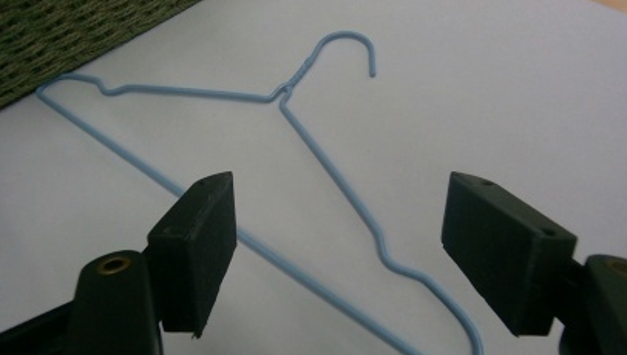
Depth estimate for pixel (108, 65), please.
Depth: 303 mm.
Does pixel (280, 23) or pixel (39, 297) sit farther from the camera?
Probably pixel (280, 23).
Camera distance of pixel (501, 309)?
Its depth is about 79 mm.
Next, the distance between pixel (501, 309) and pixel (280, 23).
About 302 mm apart.
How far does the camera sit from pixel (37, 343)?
Maybe 59 mm.
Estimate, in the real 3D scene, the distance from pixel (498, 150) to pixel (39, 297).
Roughly 315 mm in a straight line.
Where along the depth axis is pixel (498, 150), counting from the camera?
Close to 232 mm.
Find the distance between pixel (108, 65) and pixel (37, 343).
Somewhere around 311 mm.
